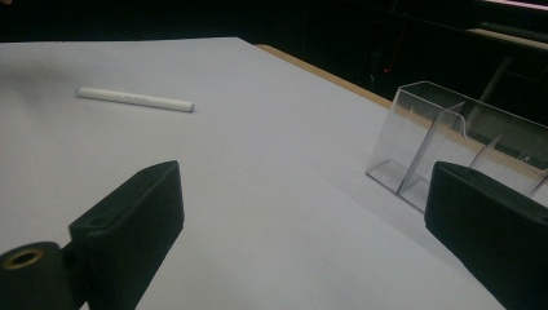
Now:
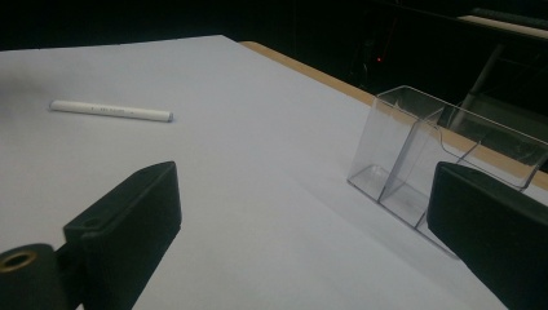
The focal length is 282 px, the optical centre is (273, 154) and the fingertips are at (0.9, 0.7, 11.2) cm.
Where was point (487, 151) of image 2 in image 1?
[501, 152]
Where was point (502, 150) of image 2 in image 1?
[516, 151]
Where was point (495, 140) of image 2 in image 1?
[508, 141]
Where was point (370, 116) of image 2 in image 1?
[389, 113]
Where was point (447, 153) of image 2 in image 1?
[461, 152]
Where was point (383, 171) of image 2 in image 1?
[400, 166]
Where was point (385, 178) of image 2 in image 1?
[404, 173]
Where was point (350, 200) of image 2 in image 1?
[370, 192]
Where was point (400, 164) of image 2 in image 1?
[418, 161]
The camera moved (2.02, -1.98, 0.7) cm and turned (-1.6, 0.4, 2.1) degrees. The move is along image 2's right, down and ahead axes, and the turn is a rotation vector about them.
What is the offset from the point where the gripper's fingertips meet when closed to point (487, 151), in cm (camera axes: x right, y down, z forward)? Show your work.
Match in image 1: (501, 152)
Lens distortion: too large to triangulate
Depth by eye: about 23.9 cm
Right of the camera: about 18.4 cm
Down from the camera: about -0.3 cm
From the fingertips = (right, down, depth) - fingertips = (18.4, -0.3, 23.9) - (0.9, 0.7, 11.2) = (17.5, -1.0, 12.7) cm
Between the fingers? no
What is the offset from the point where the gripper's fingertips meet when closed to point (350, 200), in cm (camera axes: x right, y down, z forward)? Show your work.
Match in image 1: (370, 192)
Lens distortion: small
With the camera's turn undone = (370, 192) rotated by (1.6, -0.4, -2.1) degrees = (369, 180)
Shift in y = 180 - 200 = -20 px
Pixels from centre = 180 - 154 = 26 px
Depth = (focal length * move down - pixels from centre * move ahead) / shift = (282 * (-1.98) - 26 * 0.7) / (-20) = (-558.36 - 18.2) / (-20) = -576.56 / (-20) = 28.8 cm
Right of the camera = (x - centre x) * depth / focal length = (350 - 273) * 28.8 / 282 = 7.9 cm
Down from the camera = (y - centre y) * depth / focal length = (200 - 154) * 28.8 / 282 = 4.7 cm
From the fingertips = (right, down, depth) - fingertips = (7.9, 4.7, 28.8) - (0.9, 0.7, 11.2) = (7.0, 4.0, 17.6) cm
Between the fingers? no
